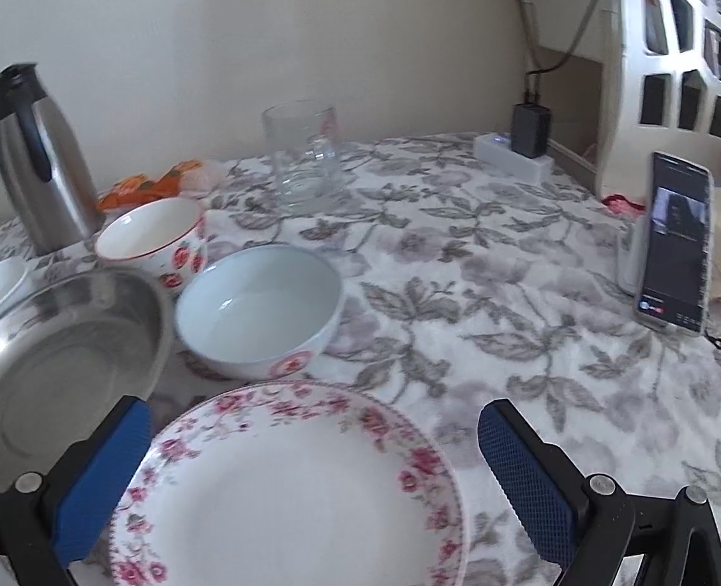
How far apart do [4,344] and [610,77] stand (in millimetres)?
744

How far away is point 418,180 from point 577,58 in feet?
1.390

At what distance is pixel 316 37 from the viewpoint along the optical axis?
520 millimetres

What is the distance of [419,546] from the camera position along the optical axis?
0.552 ft

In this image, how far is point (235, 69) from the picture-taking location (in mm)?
528

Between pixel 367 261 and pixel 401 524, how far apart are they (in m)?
0.226

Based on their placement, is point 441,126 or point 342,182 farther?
point 441,126

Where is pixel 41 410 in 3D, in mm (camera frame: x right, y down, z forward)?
(-226, 88, 203)

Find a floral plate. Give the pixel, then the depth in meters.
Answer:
[289, 518], 0.185 meters

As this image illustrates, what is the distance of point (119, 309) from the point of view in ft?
0.890

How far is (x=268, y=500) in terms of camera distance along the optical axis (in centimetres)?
19.3

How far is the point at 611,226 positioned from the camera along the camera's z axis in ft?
1.248

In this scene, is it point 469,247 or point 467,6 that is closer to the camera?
point 469,247

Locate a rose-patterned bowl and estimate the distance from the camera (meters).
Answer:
(152,233), 0.369 meters

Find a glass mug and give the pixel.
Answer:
(305, 160)

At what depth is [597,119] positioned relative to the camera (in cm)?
61.6

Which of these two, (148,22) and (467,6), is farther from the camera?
(467,6)

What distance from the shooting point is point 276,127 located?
1.224ft

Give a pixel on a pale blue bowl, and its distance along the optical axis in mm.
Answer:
(260, 310), 281 mm

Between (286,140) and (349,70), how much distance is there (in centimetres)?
27.8

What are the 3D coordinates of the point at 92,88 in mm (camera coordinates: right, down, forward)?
(-442, -350, 480)
